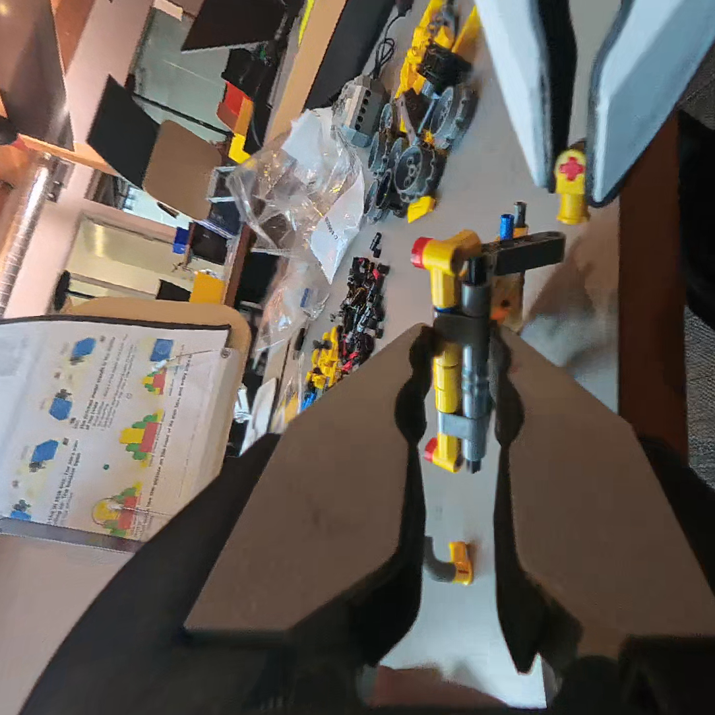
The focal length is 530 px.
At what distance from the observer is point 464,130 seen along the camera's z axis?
12.90 inches

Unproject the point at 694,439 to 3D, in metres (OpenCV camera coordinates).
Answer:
(0.585, 0.140, 0.817)

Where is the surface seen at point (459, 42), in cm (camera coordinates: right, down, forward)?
(7.2, -21.0, 35.7)

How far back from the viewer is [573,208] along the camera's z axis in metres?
0.11

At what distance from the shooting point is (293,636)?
65mm

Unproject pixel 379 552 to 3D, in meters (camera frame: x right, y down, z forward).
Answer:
(0.004, 0.027, 0.073)

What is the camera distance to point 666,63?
0.281ft

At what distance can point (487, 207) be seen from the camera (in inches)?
10.68

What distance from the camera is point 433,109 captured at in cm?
34.4

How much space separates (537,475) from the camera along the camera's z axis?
8.1cm

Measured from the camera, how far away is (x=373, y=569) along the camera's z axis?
0.07 meters

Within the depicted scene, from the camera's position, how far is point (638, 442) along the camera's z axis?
0.09 meters
